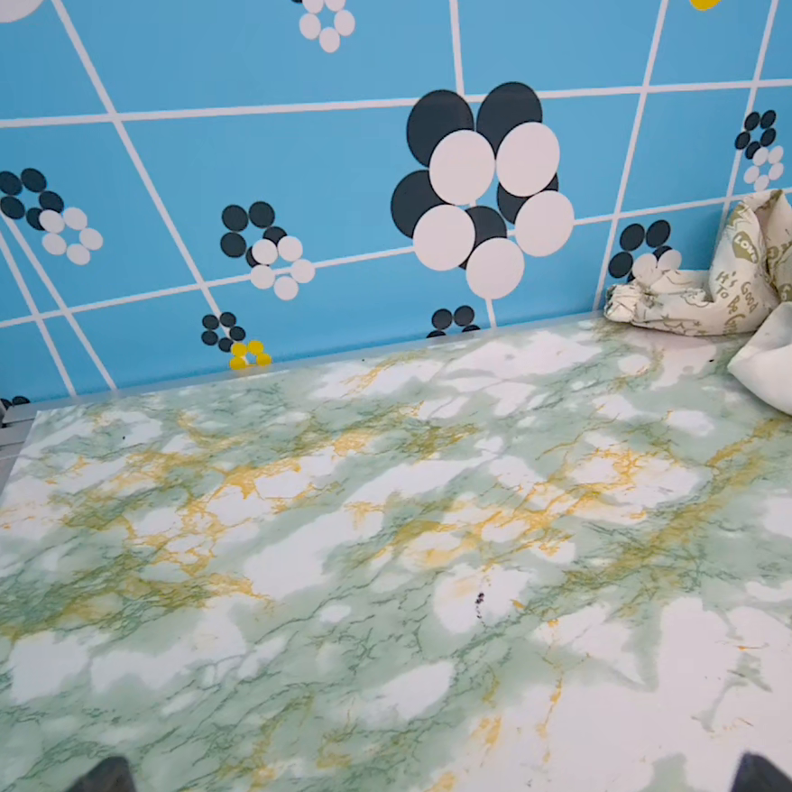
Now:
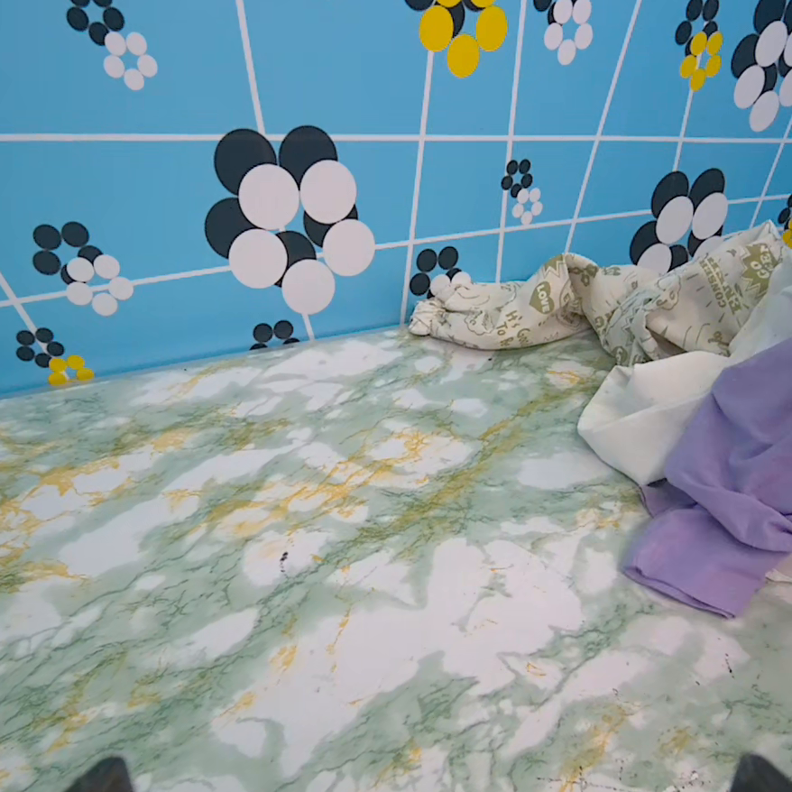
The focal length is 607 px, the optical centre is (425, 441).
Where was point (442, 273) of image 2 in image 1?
[648, 252]
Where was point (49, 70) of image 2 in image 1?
[245, 37]
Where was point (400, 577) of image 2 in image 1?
[621, 643]
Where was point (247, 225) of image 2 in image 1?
[436, 200]
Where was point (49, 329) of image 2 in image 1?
[232, 314]
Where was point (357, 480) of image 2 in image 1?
[560, 507]
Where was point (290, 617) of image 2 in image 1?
[491, 679]
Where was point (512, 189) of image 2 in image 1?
[748, 149]
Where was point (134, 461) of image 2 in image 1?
[315, 464]
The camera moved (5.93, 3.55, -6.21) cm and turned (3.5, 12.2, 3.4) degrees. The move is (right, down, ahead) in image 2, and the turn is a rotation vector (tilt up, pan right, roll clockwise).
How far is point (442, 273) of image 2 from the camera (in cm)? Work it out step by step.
In image 1: (648, 252)
Lens distortion: small, but non-square pixels can throw off triangulation
Estimated depth ≈ 68.8 cm
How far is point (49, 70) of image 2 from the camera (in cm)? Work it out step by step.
In image 1: (245, 37)
Lens distortion: small, but non-square pixels can throw off triangulation
Estimated depth ≈ 46.1 cm
